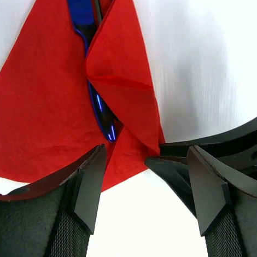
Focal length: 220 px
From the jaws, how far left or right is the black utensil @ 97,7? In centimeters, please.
left: 4.1
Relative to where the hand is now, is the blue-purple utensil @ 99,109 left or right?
left
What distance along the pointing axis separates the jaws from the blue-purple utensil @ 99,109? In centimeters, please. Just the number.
5.8
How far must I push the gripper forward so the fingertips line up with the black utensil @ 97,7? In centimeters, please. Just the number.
11.0
